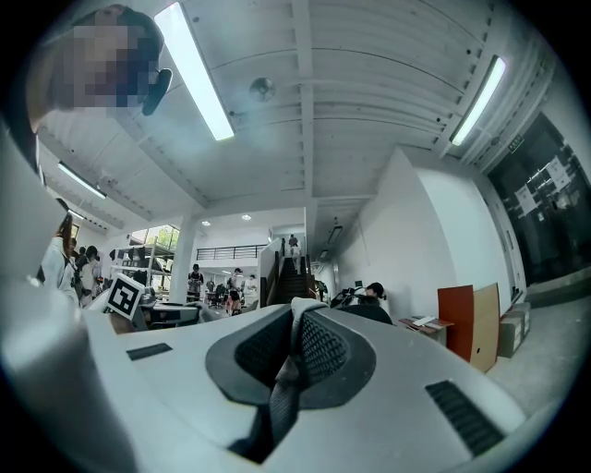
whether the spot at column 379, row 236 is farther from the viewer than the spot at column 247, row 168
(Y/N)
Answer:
Y
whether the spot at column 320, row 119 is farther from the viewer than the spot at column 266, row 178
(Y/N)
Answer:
N
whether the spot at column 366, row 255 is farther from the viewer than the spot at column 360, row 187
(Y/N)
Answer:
Y
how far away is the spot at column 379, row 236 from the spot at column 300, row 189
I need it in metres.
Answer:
1.70 m
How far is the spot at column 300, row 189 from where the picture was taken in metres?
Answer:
2.43 m
